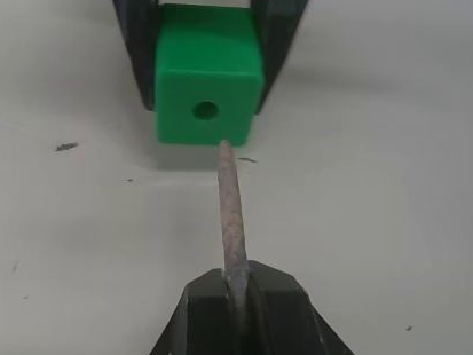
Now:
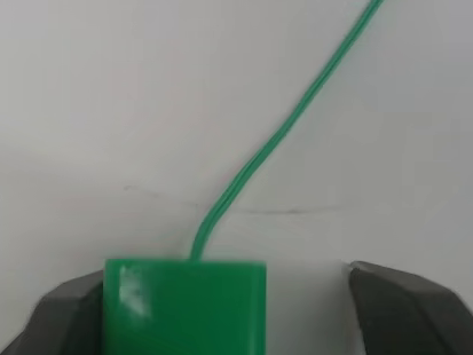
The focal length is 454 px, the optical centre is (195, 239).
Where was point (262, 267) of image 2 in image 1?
moved
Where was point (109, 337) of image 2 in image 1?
moved
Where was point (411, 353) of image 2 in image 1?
on the gripper
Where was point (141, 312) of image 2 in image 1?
moved
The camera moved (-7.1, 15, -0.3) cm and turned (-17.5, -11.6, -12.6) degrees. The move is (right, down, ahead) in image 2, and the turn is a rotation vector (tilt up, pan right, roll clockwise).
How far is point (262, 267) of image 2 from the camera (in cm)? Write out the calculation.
Match in image 1: it moved, so can't triangulate
Estimated depth ≈ 8.1 cm
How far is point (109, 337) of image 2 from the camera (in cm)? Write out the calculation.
Match in image 1: it moved, so can't triangulate
Estimated depth ≈ 7.9 cm
